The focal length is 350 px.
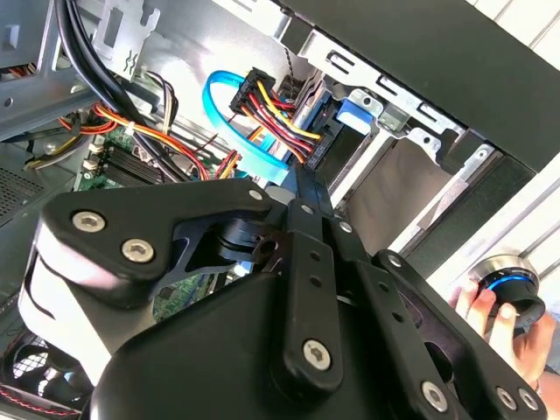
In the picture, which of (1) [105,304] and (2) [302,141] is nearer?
(1) [105,304]

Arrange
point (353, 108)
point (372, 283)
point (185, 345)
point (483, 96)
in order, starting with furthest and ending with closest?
point (353, 108) → point (483, 96) → point (372, 283) → point (185, 345)

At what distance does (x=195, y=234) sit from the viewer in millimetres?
97

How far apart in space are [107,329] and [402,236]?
0.156m

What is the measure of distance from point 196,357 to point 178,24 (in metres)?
0.304

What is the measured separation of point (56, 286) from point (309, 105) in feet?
0.481

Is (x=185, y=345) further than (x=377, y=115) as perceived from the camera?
No

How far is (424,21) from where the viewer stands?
0.131 metres

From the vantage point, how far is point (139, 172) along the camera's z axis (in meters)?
0.342

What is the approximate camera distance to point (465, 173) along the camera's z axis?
0.165m

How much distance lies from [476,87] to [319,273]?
0.111 meters

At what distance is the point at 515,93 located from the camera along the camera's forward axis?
14.1cm

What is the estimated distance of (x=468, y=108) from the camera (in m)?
0.145

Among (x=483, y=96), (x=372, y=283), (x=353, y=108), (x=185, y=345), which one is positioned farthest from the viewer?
(x=353, y=108)

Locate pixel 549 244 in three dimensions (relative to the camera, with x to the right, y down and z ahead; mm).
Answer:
(291, 39, 370)

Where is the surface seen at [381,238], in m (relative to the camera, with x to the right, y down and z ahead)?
(0.073, 0.022, 0.246)

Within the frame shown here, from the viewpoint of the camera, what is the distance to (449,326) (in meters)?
0.099

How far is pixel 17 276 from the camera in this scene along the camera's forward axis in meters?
0.348

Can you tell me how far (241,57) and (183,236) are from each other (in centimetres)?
25.2

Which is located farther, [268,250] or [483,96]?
[483,96]

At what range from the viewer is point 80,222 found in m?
0.071

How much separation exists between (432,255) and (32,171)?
0.363 meters

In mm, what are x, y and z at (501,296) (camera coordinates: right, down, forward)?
(234, 93, 360)
